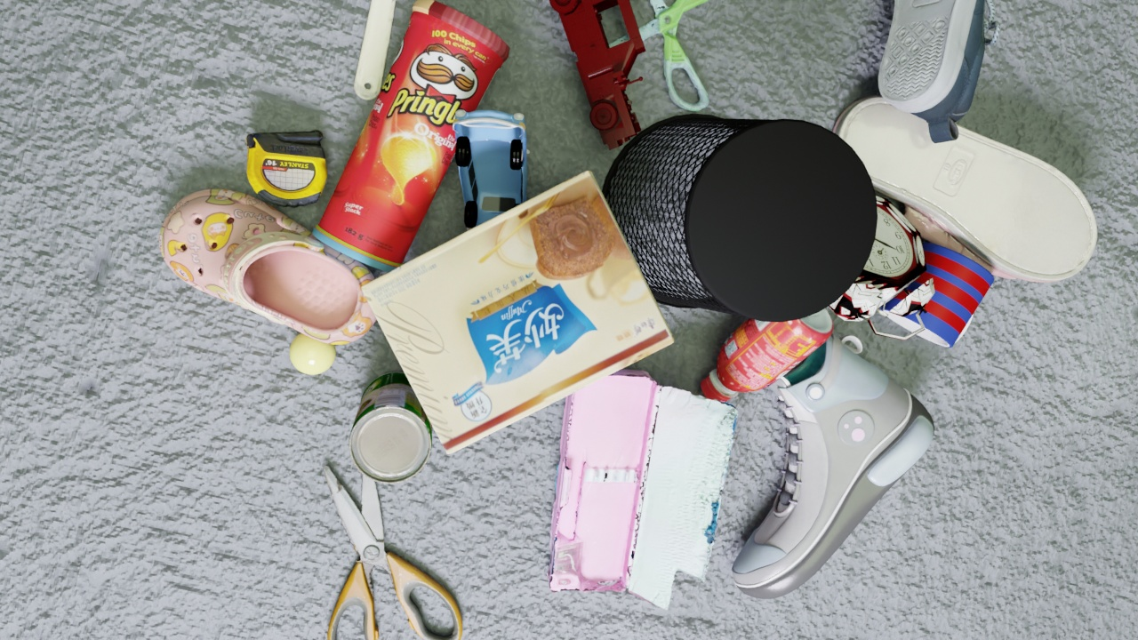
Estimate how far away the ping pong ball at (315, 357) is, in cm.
72.9
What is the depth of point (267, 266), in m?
0.643
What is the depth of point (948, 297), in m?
0.769
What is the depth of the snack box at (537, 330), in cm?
66.3
